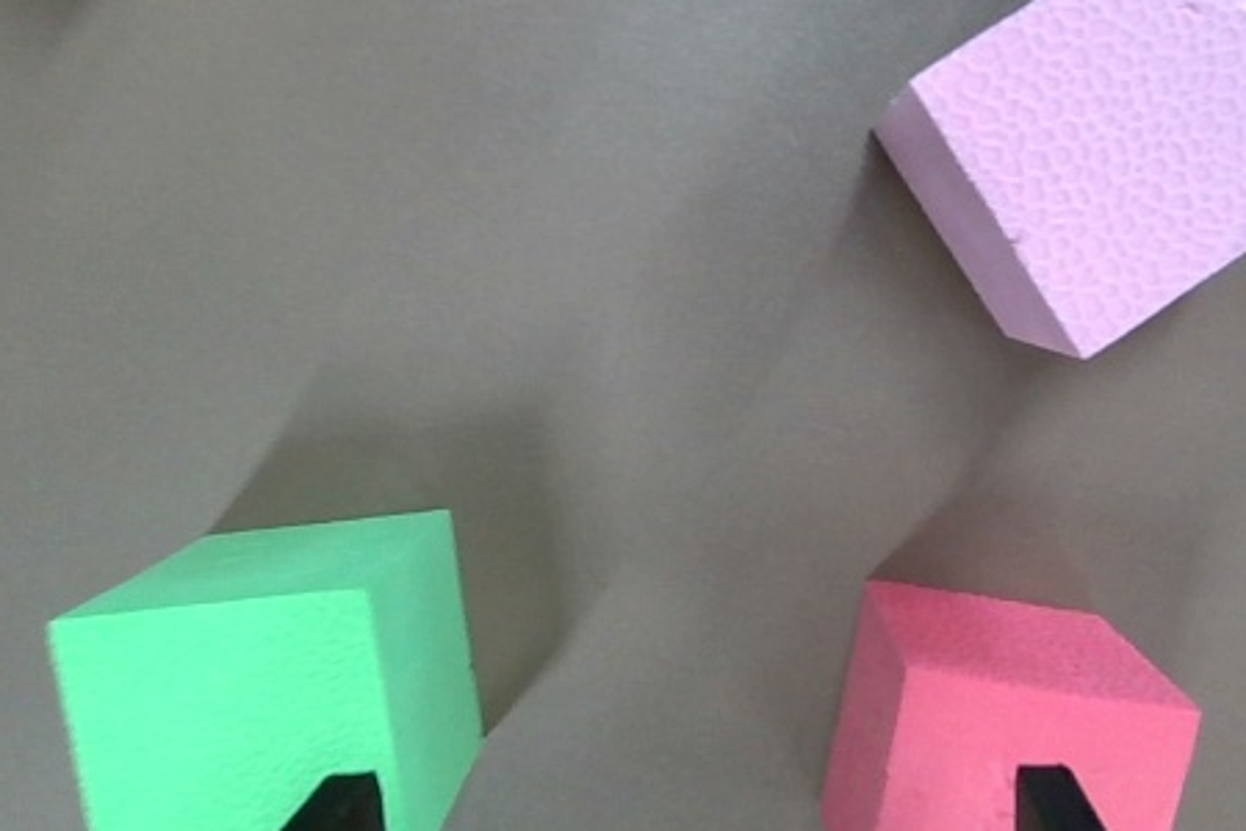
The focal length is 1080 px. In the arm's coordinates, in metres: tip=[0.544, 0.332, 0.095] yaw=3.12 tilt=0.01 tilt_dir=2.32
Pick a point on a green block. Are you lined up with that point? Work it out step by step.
Green block: at (269, 699)
Where the gripper would land: (719, 591)
Error right in the picture ≈ -0.082 m
Error up in the picture ≈ 0.000 m
Picture right, in the arm's axes = (cos(yaw), sin(yaw)) = (cos(3.12), sin(3.12)) = (-1.000, 0.022)
Picture up, in the arm's axes = (-sin(yaw), cos(yaw)) = (-0.022, -1.000)
Move = error right × picture right + error up × picture up = -0.082 × (-1.000, 0.022) + 0.000 × (-0.022, -1.000) = (0.082, -0.002) m
Goal = tip + move = (0.544, 0.332) + (0.082, -0.002) = (0.626, 0.330) m
Distance to move = √(0.082² + (-0.002)²) = 0.082 m
Lined up (within 0.02 m)? 0.082 ≥ 0.02, so no
